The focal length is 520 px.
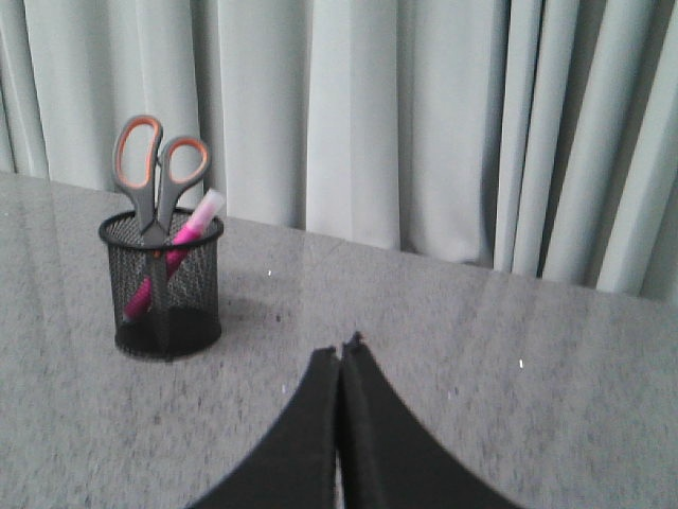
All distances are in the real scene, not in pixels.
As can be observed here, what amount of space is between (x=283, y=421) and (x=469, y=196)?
0.581 metres

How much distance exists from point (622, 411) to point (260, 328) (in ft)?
0.948

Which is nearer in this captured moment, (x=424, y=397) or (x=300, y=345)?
(x=424, y=397)

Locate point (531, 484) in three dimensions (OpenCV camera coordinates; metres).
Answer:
(0.112, 0.143, 0.311)

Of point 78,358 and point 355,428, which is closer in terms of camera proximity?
point 355,428

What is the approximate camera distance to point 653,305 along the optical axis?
1.804ft

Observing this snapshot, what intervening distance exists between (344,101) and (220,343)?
1.070 ft

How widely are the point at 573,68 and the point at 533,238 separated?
0.186m

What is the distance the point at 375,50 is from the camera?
57.9cm

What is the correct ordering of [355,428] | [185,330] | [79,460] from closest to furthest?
[355,428], [79,460], [185,330]

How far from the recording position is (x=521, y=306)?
528mm

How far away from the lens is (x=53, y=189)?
0.766 m

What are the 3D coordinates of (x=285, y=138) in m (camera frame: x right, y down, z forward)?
(-0.075, -0.137, 0.673)

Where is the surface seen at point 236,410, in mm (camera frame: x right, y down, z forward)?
(-71, 112, 349)

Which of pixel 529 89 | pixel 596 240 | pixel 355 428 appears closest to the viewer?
pixel 355 428

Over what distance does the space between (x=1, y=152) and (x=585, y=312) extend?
2.835ft

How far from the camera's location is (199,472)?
299 mm

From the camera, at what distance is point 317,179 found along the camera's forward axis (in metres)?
0.666

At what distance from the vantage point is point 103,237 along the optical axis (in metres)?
0.377

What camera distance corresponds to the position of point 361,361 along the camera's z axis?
0.337 ft

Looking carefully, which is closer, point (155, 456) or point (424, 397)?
point (155, 456)

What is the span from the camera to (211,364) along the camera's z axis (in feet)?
1.305

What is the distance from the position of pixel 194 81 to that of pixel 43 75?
9.10 inches
